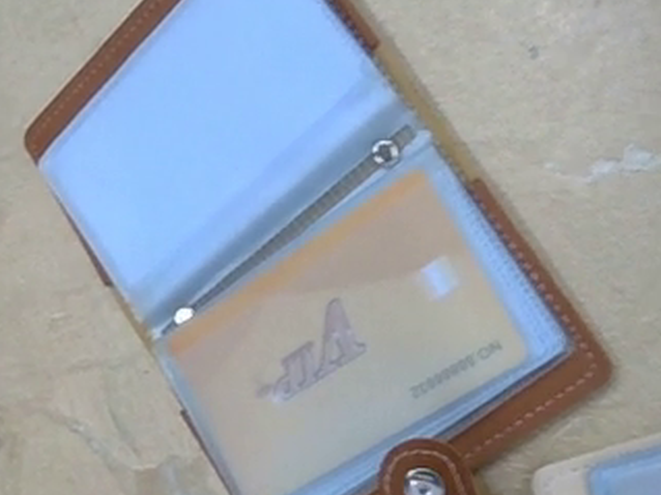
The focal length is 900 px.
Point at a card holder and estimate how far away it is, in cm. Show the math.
Position in the image: (357, 322)
Opposite edges: (138, 329), (443, 126)
Span in the image = sqrt((443 - 138)^2 + (329 - 126)^2) = 366 px
True span ≈ 10.1 cm
Distance = focal length * true span / span in the image = 900 * 10.1 / 366 = 24.8 cm
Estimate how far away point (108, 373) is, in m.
0.273
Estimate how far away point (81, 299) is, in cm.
27.6
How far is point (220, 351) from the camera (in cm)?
24.8
